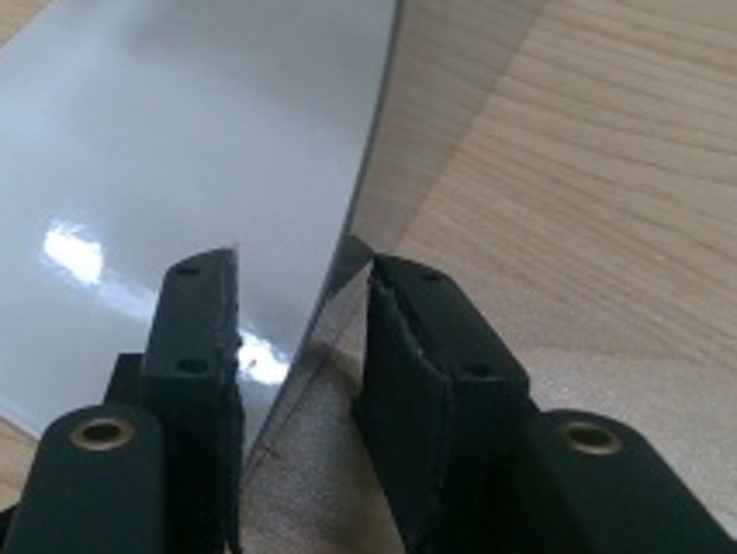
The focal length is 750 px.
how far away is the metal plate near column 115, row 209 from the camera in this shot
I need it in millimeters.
124 mm
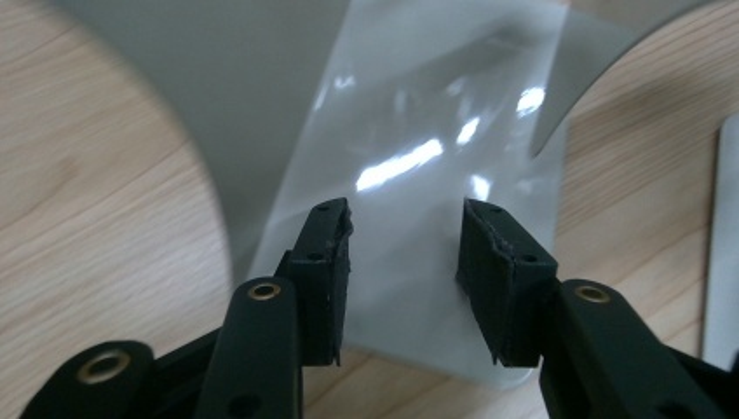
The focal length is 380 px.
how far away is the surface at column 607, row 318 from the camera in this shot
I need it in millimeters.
61 mm
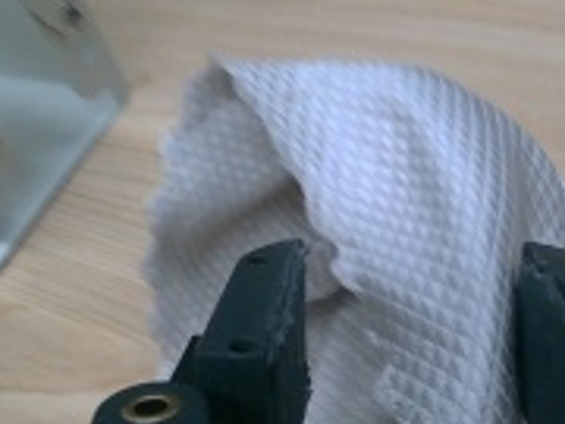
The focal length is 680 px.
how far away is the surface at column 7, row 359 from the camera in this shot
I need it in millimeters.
189 mm
